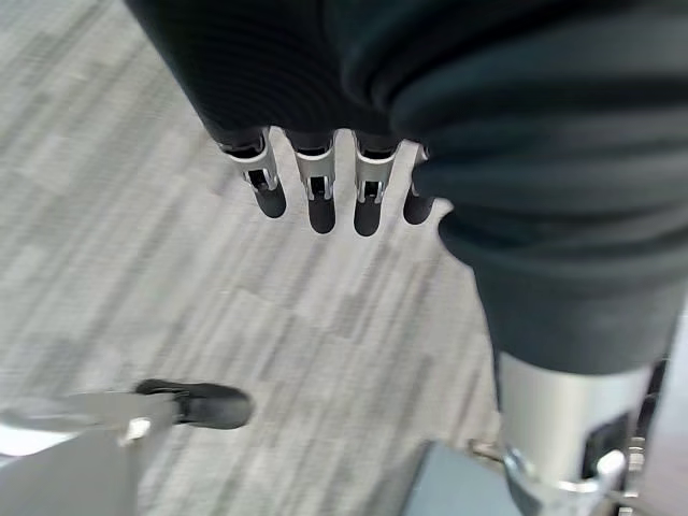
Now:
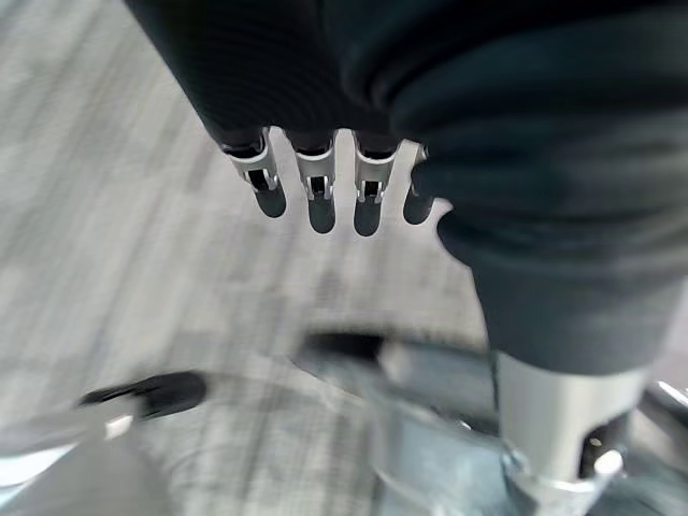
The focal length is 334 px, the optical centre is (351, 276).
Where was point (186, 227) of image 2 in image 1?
[200, 229]
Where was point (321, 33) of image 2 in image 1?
on the gripper
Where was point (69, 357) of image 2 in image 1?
[63, 340]
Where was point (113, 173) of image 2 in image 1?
[143, 169]
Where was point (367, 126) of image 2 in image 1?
on the gripper
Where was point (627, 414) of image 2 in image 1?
on the gripper
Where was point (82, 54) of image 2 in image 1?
[139, 57]
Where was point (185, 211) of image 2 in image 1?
[203, 212]
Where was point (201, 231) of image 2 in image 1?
[214, 235]
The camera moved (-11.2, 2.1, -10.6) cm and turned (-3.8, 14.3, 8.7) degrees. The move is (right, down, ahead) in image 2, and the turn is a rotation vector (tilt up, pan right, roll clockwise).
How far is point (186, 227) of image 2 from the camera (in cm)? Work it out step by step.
In image 1: (200, 229)
Lens distortion: small
With the camera's turn undone = (200, 229) rotated by (3.8, -14.3, -8.7) degrees = (73, 231)
Shift in x = 73 - 186 = -113 px
Pixels from centre = 73 - 351 = -278 px
Depth = (focal length * move right - pixels from centre * move ahead) / shift = (334 * (-11.2) - (-278) * (-10.6)) / (-113) = (-3740.8 - 2946.8) / (-113) = -6687.6 / (-113) = 59.2 cm
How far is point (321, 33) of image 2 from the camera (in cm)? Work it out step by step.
In image 1: it moves with the camera, so can't triangulate
Estimated depth ~ 6.3 cm
